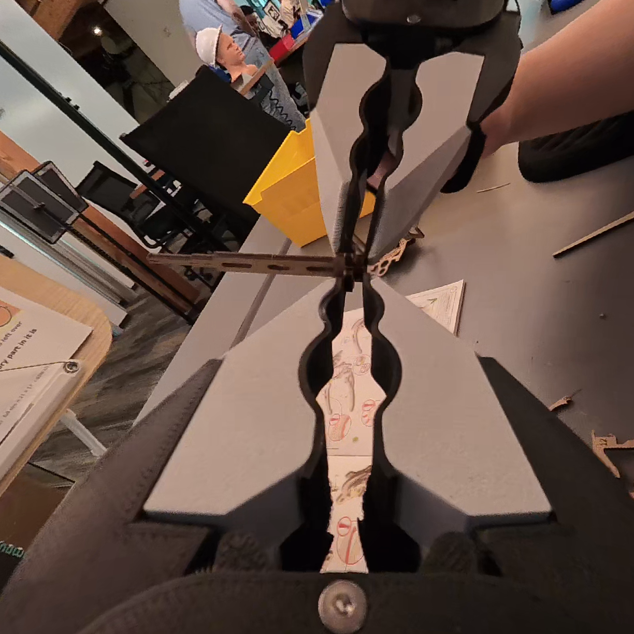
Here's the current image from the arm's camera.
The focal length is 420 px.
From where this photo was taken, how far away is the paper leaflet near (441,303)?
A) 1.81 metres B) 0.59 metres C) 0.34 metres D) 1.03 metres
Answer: C) 0.34 metres
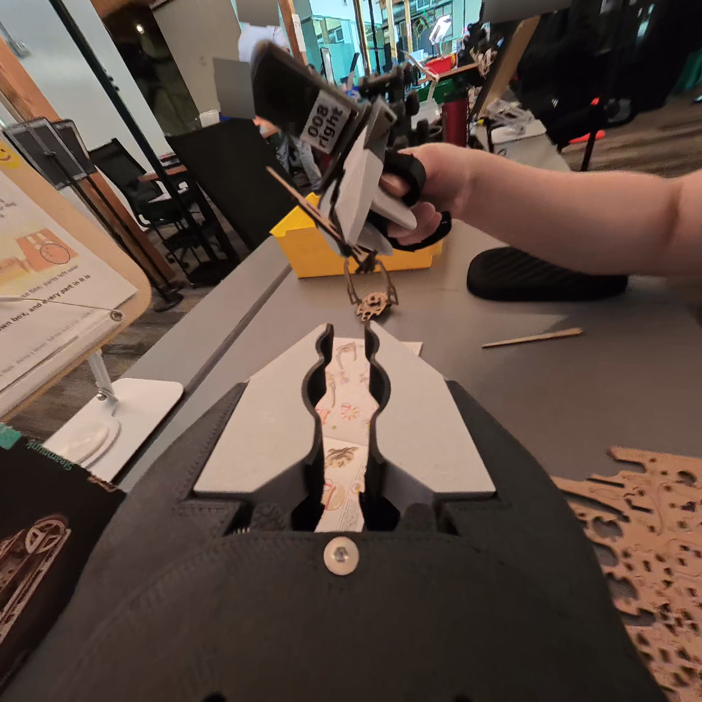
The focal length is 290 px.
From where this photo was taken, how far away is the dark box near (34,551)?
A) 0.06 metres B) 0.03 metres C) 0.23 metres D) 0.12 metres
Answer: C) 0.23 metres
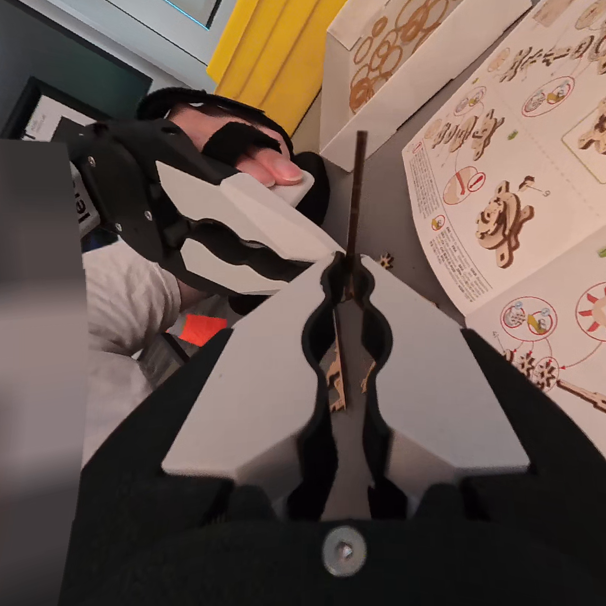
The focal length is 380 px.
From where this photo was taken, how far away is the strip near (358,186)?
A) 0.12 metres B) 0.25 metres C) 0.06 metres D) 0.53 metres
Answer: A) 0.12 metres
